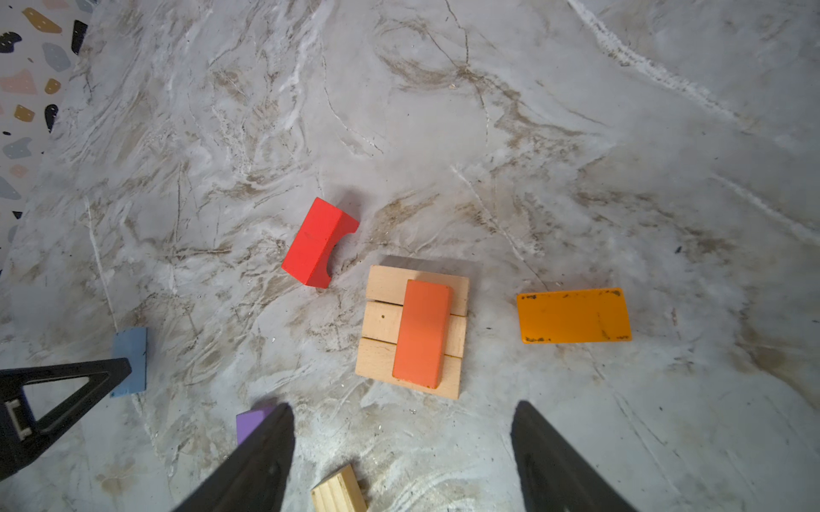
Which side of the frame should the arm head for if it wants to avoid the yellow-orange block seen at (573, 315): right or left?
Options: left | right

left

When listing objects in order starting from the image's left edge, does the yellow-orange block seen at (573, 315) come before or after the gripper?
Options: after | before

after

